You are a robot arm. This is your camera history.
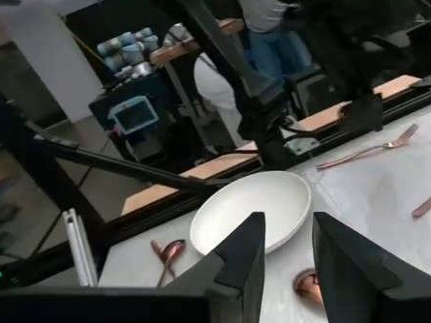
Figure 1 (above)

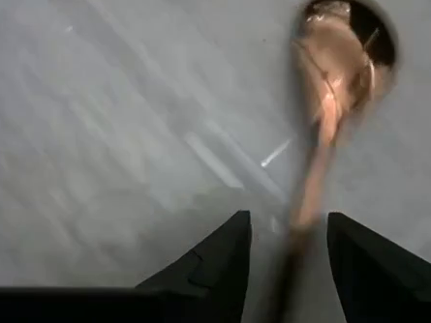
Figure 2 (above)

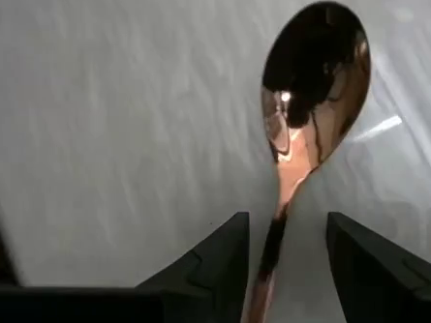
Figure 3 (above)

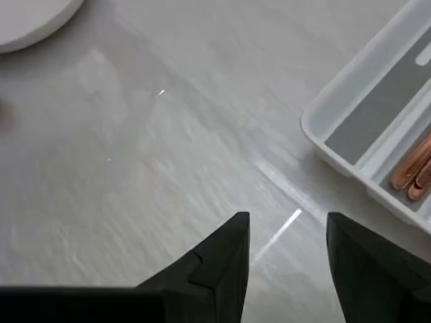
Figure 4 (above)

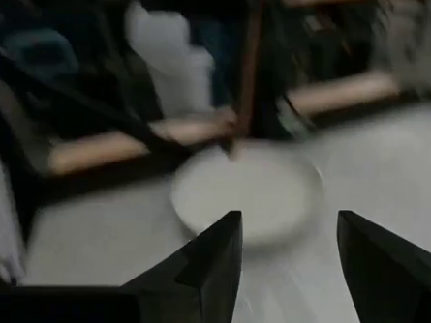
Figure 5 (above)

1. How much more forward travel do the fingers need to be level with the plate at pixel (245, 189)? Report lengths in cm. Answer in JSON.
{"result_cm": 29.8}
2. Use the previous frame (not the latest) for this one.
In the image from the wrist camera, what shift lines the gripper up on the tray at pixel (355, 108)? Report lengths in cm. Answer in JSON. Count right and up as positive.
{"right_cm": 7.4, "up_cm": 0.8}
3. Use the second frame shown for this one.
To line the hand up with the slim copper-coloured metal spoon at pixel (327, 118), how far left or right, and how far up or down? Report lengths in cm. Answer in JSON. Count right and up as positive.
{"right_cm": 1.4, "up_cm": 3.3}
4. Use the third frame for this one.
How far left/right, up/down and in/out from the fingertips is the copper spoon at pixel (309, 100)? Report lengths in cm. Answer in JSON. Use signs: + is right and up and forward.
{"right_cm": 0.5, "up_cm": 4.1, "forward_cm": 0.6}
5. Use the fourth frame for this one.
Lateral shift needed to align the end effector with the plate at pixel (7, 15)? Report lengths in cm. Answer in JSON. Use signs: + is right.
{"right_cm": -30.6}
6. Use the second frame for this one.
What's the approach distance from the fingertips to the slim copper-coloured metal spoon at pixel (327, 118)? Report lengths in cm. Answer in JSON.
{"result_cm": 1.6}
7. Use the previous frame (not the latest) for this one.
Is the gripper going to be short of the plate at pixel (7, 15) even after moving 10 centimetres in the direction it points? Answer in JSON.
{"result": true}
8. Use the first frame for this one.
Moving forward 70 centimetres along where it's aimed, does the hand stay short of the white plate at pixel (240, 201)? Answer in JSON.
{"result": false}
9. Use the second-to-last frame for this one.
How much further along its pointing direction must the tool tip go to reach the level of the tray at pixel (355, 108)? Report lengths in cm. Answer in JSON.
{"result_cm": 18.2}
